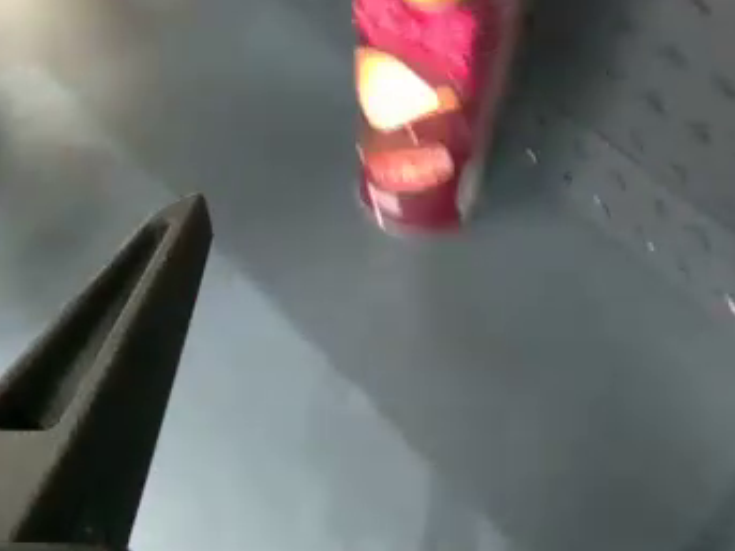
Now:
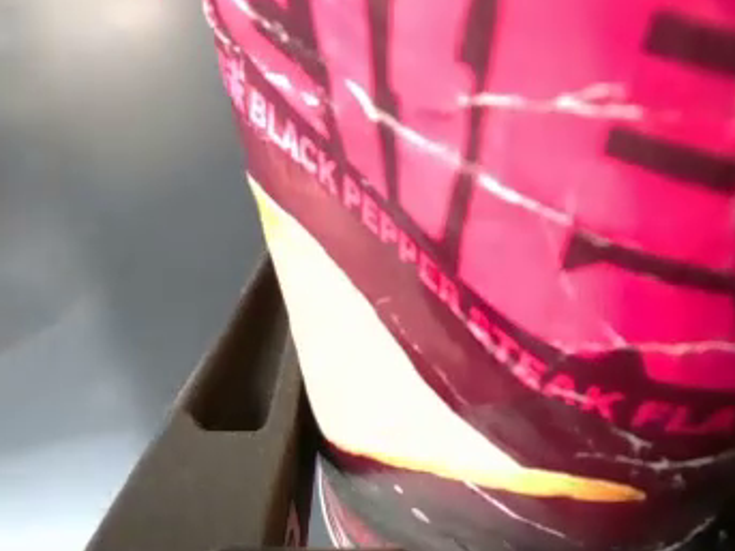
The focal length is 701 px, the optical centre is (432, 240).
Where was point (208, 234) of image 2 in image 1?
[220, 169]
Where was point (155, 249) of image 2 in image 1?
[192, 181]
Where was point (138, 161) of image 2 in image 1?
[161, 136]
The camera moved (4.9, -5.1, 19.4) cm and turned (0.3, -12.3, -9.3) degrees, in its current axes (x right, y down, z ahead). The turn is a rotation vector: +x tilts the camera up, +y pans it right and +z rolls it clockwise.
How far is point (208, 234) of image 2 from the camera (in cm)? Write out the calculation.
In image 1: (220, 169)
Lens distortion: small
Corrected for the turn = (220, 169) rotated by (-0.3, 12.3, 9.3) degrees = (389, 155)
Parallax in x = 389 − 208 = 181 px
Pixels from centre = 389 − 432 = -43 px
Depth = (focal length × move right − pixels from centre × move ahead) ÷ parallax = (701 × 4.9 − (-43) × 19.4) ÷ 181 = (3434.9 − (-834.2)) ÷ 181 = 4269.1 ÷ 181 = 23.6 cm
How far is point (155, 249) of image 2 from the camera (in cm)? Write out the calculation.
In image 1: (192, 181)
Lens distortion: small
Corrected for the turn = (192, 181) rotated by (-0.3, 12.3, 9.3) degrees = (362, 163)
Parallax in x = 362 − 155 = 207 px
Pixels from centre = 362 − 432 = -70 px
Depth = (focal length × move right − pixels from centre × move ahead) ÷ parallax = (701 × 4.9 − (-70) × 19.4) ÷ 207 = (3434.9 − (-1358)) ÷ 207 = 4792.9 ÷ 207 = 23.2 cm
